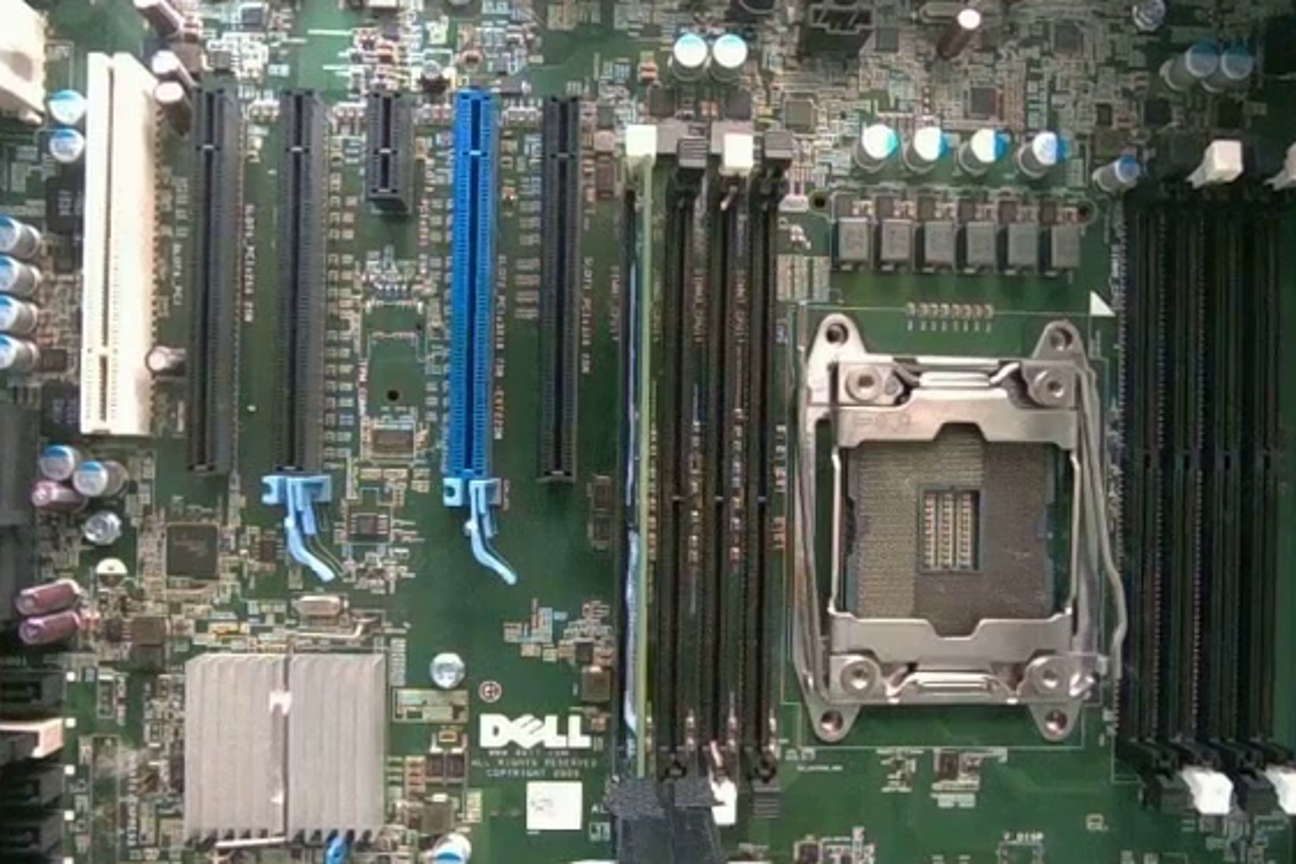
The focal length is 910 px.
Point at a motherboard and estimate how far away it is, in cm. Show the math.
Position in the image: (714, 356)
Opposite edges: (40, 459), (1292, 459)
Apparent span = 1292 - 40 = 1252 px
Actual span ~ 30.6 cm
Distance = focal length * actual span / apparent span = 910 * 30.6 / 1252 = 22.2 cm
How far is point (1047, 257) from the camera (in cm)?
22.4
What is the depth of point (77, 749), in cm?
21.8
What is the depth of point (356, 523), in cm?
21.9
